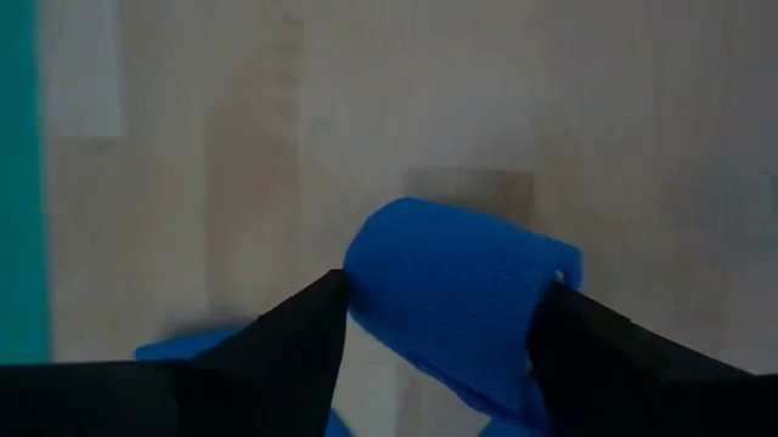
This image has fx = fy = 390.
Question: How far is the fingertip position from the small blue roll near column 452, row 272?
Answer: About 0.7 in.

